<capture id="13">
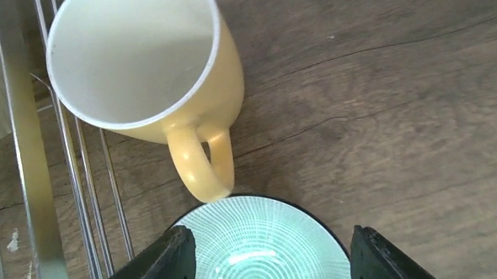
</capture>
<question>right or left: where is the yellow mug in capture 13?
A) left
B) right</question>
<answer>A</answer>
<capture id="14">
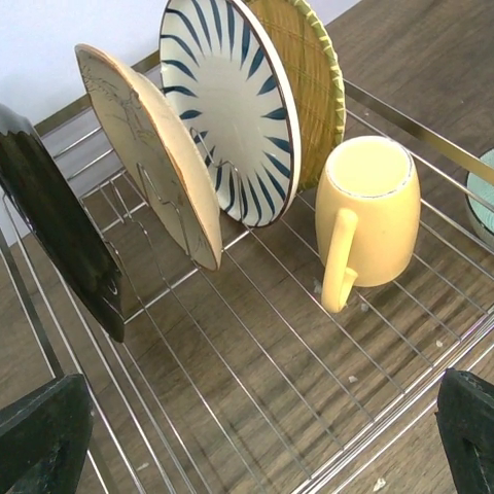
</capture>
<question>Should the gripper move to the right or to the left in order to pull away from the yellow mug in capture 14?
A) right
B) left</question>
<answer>B</answer>
